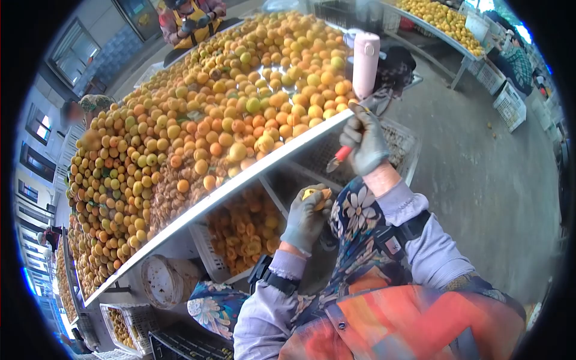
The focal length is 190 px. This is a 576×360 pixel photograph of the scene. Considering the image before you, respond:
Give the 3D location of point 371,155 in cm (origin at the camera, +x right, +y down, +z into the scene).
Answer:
(12.4, -4.9, 27.2)

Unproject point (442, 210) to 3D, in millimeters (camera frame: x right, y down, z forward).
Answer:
(782, 128, 726)

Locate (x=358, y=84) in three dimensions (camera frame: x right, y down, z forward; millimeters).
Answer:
(181, -282, 435)

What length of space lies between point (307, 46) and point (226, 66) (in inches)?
13.21

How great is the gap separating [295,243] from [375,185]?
169mm

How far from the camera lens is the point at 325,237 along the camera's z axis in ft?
2.115

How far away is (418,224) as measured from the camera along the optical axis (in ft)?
0.806

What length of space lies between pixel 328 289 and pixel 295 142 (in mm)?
367

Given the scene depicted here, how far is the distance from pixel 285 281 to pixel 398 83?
592 millimetres

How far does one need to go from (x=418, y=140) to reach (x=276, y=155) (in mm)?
549

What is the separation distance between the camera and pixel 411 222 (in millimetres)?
253

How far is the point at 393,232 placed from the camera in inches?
10.55

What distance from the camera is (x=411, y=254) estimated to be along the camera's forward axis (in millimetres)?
263

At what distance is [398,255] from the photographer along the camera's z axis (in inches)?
10.63

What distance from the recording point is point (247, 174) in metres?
0.428

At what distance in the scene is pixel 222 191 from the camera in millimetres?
423

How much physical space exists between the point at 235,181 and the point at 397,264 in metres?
0.432

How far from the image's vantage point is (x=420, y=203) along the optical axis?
253mm
